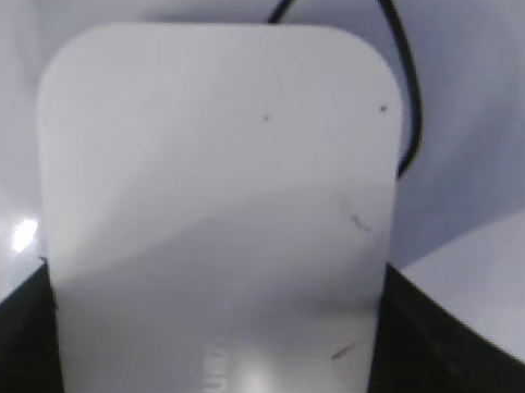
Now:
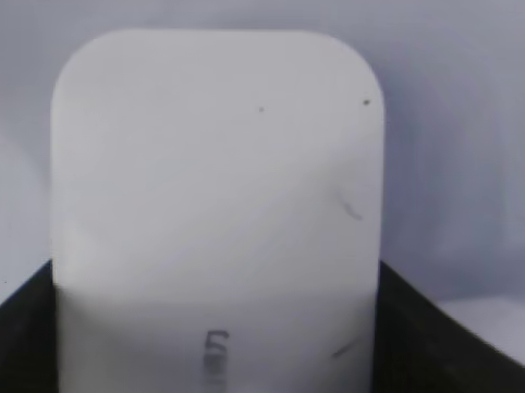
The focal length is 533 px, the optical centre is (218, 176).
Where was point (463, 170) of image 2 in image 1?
out of view
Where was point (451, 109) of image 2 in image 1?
out of view
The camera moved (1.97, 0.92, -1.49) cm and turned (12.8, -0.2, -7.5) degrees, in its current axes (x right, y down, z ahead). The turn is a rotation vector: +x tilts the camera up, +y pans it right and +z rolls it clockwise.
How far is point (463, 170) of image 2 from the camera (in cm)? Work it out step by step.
Match in image 1: out of view, so can't triangulate
Estimated depth ~ 13.2 cm
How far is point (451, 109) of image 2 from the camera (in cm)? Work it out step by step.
Match in image 1: out of view, so can't triangulate
Estimated depth ~ 12.9 cm
